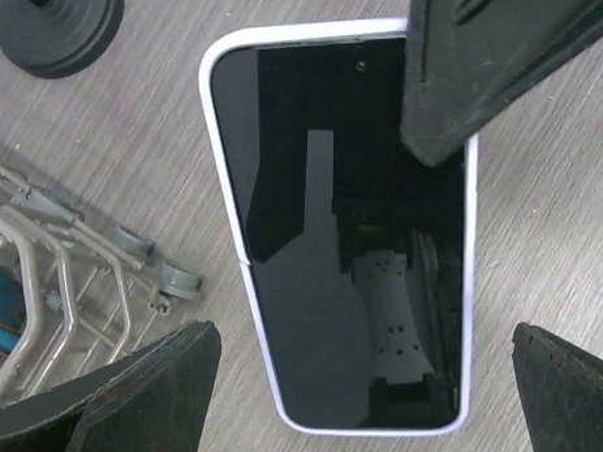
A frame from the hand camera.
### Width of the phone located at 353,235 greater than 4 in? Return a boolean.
false

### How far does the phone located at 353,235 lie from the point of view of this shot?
Close to 15.8 cm.

